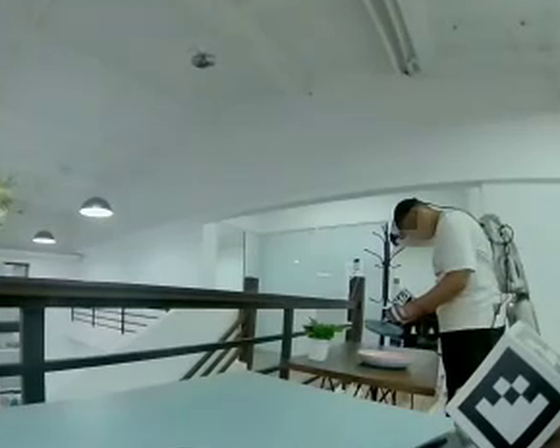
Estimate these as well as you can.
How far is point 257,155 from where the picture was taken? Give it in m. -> 4.060 m
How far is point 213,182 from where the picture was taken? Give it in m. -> 4.290 m
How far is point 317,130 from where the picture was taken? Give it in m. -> 3.772 m
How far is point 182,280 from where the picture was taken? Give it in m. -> 4.577 m
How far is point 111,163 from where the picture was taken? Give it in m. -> 4.797 m
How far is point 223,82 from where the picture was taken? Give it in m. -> 3.692 m
